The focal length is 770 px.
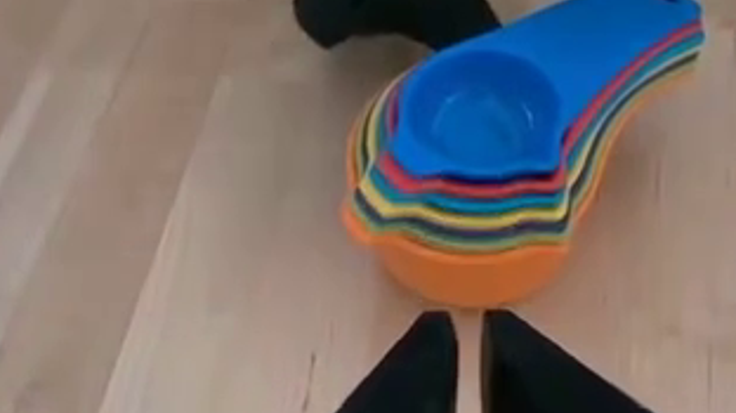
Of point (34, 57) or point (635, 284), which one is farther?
point (34, 57)

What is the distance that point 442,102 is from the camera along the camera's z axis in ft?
0.849

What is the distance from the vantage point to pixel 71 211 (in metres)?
0.328

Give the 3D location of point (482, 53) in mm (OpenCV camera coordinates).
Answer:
(39, -52, 258)

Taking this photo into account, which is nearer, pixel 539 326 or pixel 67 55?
pixel 539 326

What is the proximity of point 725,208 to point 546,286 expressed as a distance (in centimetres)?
8.1

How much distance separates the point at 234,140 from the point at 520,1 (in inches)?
6.05

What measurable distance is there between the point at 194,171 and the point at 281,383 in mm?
106

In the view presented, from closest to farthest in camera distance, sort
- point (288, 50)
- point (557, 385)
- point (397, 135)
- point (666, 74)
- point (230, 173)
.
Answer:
point (557, 385) < point (397, 135) < point (666, 74) < point (230, 173) < point (288, 50)

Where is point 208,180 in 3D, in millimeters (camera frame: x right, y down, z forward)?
(-68, -11, 330)

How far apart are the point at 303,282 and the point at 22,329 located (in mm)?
110

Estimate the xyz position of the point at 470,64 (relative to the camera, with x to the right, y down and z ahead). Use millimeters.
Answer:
(35, -48, 259)

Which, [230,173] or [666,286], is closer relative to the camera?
[666,286]

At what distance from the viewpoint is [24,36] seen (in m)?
0.388

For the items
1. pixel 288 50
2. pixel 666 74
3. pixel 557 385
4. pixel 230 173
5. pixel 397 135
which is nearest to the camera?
pixel 557 385

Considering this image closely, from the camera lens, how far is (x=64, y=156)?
1.130ft

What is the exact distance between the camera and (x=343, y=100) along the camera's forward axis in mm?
347

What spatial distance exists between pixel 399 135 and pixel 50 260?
163mm

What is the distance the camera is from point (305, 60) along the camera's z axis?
1.189 ft

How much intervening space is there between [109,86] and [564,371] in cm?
32.5

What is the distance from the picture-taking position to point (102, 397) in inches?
11.07

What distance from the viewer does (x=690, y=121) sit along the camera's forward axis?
0.322 meters

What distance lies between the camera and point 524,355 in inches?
3.51
